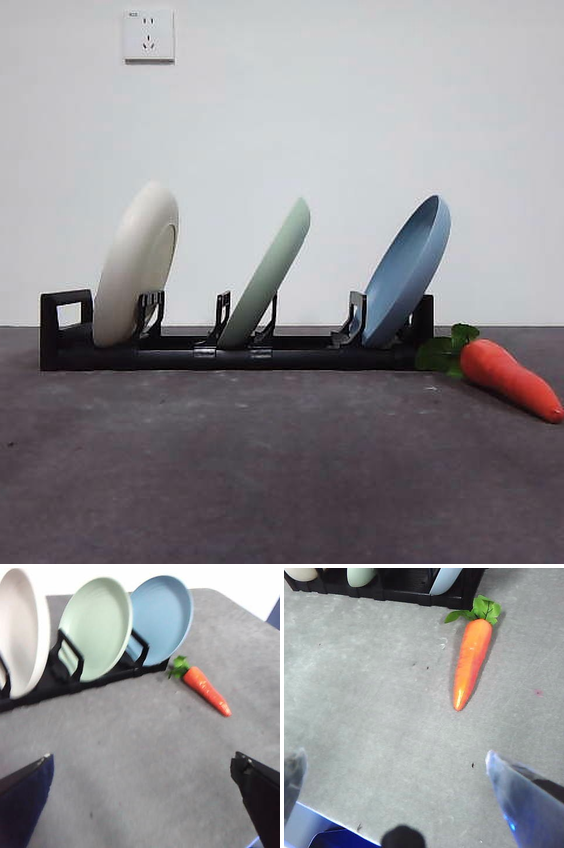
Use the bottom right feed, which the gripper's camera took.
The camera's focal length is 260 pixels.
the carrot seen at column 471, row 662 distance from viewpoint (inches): 14.5
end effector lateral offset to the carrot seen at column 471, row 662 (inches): 4.0 to the right
